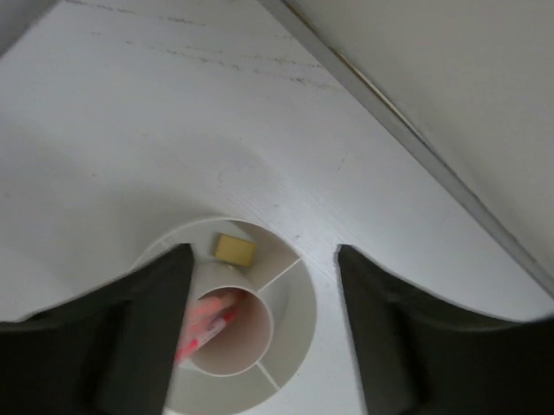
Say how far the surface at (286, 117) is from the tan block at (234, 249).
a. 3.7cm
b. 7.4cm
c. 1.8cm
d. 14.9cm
d
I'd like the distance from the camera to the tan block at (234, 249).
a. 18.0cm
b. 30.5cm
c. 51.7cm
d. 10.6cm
b
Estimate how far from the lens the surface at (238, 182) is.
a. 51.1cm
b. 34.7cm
b
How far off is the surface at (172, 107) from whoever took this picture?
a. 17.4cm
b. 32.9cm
b
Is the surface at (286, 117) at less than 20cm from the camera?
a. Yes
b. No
b
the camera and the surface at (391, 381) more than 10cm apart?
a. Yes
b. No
b
